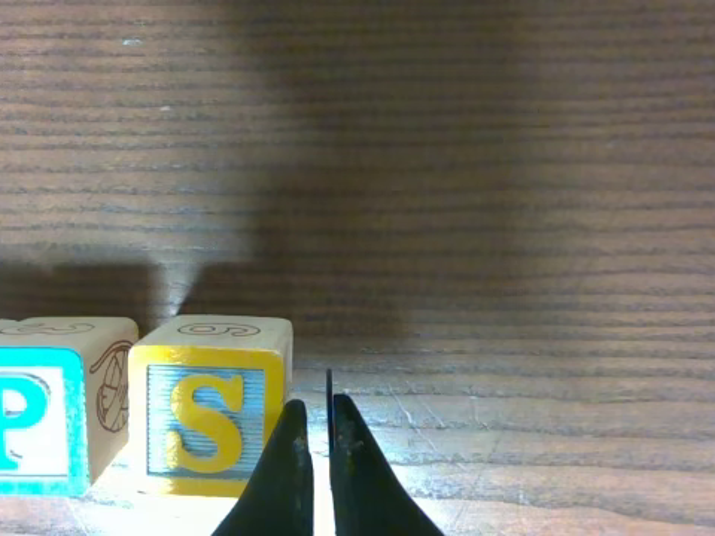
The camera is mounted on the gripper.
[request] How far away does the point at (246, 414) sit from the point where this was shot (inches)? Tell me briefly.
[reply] I'd estimate 3.5 inches.
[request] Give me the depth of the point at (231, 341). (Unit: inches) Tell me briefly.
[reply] Close to 3.7 inches.
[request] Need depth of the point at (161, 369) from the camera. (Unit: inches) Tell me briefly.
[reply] Close to 3.4 inches.
